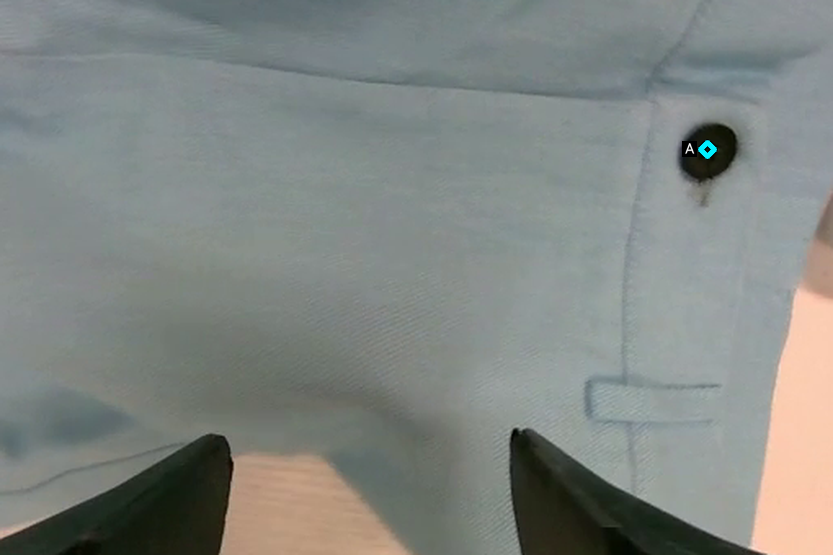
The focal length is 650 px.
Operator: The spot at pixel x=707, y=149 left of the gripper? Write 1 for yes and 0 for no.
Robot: 0
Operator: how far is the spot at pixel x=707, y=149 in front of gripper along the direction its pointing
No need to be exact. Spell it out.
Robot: eleven centimetres
